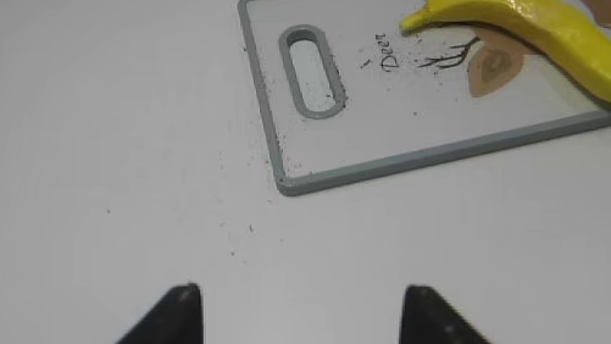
Camera view: the banana left or right of the gripper? Answer: Right.
Along the direction of approach, how far does the banana lie ahead of the tips? Answer: 14.9 inches.
Looking at this wrist-camera photo, should the end effector go up or down to be pointed right at the banana? Answer: Up.
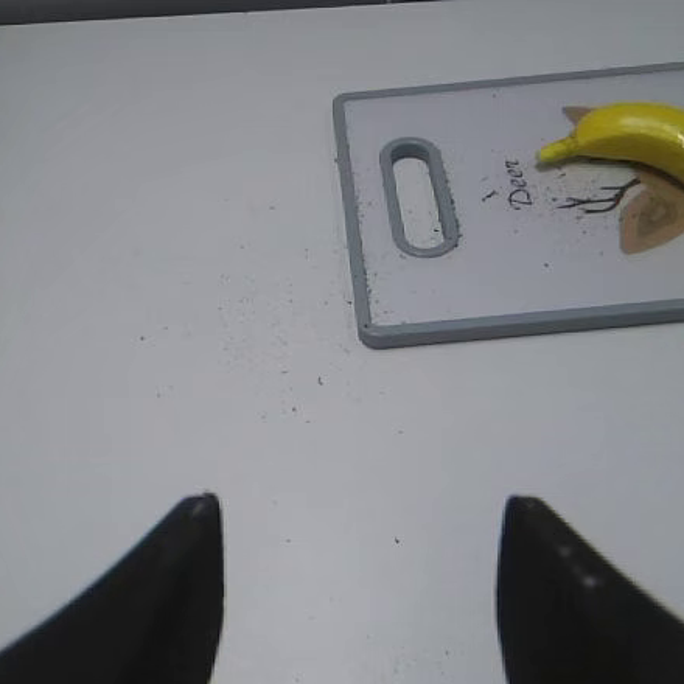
Camera view: the banana left or right of the gripper? Answer: Right.
Along the direction of approach, how far does the banana lie ahead of the tips? Answer: 14.7 inches.
Looking at this wrist-camera photo, should the end effector go up or down to be pointed right at the banana? Answer: Up.
